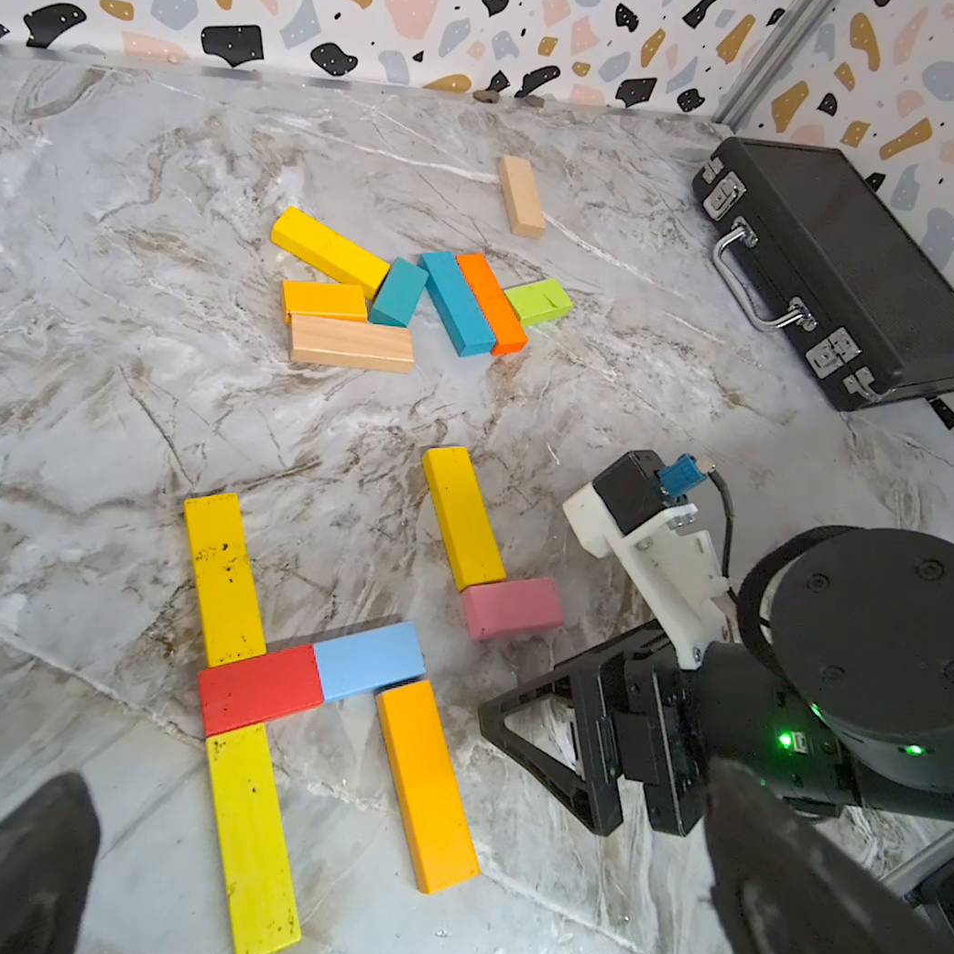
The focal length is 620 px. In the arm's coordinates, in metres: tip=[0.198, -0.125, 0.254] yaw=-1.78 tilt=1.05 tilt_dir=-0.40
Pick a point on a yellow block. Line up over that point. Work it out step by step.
Yellow block: pixel (441, 847)
Going straight down, the gripper lands at: (242, 835)
Offset right in the picture ≈ 0.098 m
Offset up in the picture ≈ -0.005 m
Picture right, in the arm's axes = (cos(yaw), sin(yaw)) = (cos(-1.78), sin(-1.78)) = (-0.208, -0.978)
Picture up, in the arm's axes = (-sin(yaw), cos(yaw)) = (0.978, -0.208)
Move = offset right × picture right + offset up × picture up = 0.098 × (-0.208, -0.978) + (-0.005) × (0.978, -0.208) = (-0.025, -0.095) m
Goal = tip + move = (0.198, -0.125) + (-0.025, -0.095) = (0.173, -0.220) m
Length of the move = √((-0.025)² + (-0.095)²) = 0.098 m
Lined up to begin with (within 0.02 m)? 0.098 ≥ 0.02, so no
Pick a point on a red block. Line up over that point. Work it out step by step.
Red block: pixel (271, 687)
Going straight down, the gripper lands at: (242, 835)
Offset right in the picture ≈ 0.007 m
Offset up in the picture ≈ 0.062 m
Picture right, in the arm's axes = (cos(yaw), sin(yaw)) = (cos(-1.78), sin(-1.78)) = (-0.208, -0.978)
Picture up, in the arm's axes = (-sin(yaw), cos(yaw)) = (0.978, -0.208)
Move = offset right × picture right + offset up × picture up = 0.007 × (-0.208, -0.978) + 0.062 × (0.978, -0.208) = (0.059, -0.020) m
Goal = tip + move = (0.198, -0.125) + (0.059, -0.020) = (0.257, -0.145) m
Length of the move = √(0.059² + (-0.020)²) = 0.062 m
Lined up to begin with (within 0.02 m)? 0.062 ≥ 0.02, so no
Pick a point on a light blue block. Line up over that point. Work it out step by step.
Light blue block: pixel (374, 660)
Going straight down, the gripper lands at: (242, 835)
Offset right in the picture ≈ 0.062 m
Offset up in the picture ≈ 0.079 m
Picture right, in the arm's axes = (cos(yaw), sin(yaw)) = (cos(-1.78), sin(-1.78)) = (-0.208, -0.978)
Picture up, in the arm's axes = (-sin(yaw), cos(yaw)) = (0.978, -0.208)
Move = offset right × picture right + offset up × picture up = 0.062 × (-0.208, -0.978) + 0.079 × (0.978, -0.208) = (0.064, -0.077) m
Goal = tip + move = (0.198, -0.125) + (0.064, -0.077) = (0.262, -0.202) m
Length of the move = √(0.064² + (-0.077)²) = 0.100 m
Lined up to begin with (within 0.02 m)? 0.100 ≥ 0.02, so no
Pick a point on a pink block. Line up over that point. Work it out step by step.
Pink block: pixel (503, 606)
Going straight down, the gripper lands at: (242, 835)
Offset right in the picture ≈ 0.143 m
Offset up in the picture ≈ 0.114 m
Picture right, in the arm's axes = (cos(yaw), sin(yaw)) = (cos(-1.78), sin(-1.78)) = (-0.208, -0.978)
Picture up, in the arm's axes = (-sin(yaw), cos(yaw)) = (0.978, -0.208)
Move = offset right × picture right + offset up × picture up = 0.143 × (-0.208, -0.978) + 0.114 × (0.978, -0.208) = (0.082, -0.164) m
Goal = tip + move = (0.198, -0.125) + (0.082, -0.164) = (0.280, -0.289) m
Length of the move = √(0.082² + (-0.164)²) = 0.183 m
Lined up to begin with (within 0.02 m)? 0.183 ≥ 0.02, so no
